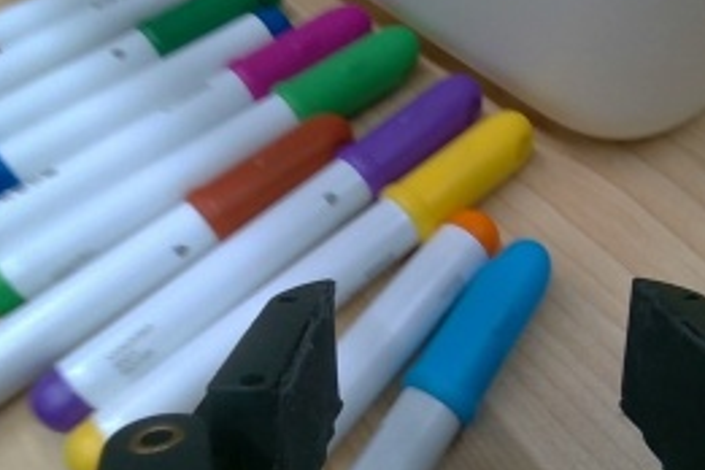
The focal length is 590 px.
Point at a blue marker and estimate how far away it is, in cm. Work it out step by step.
Pixel: (455, 363)
Opposite edges: (387, 414), (442, 449)
Size in the image = sqrt((442 - 387)^2 + (449 - 414)^2) = 65 px
Actual size ≈ 1.4 cm
Distance = focal length * actual size / size in the image = 590 * 1.4 / 65 = 12.7 cm
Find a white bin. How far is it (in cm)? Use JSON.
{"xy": [614, 39], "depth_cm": 13.2}
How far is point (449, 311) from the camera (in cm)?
14.0
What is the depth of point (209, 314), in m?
0.13
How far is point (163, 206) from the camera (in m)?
0.15
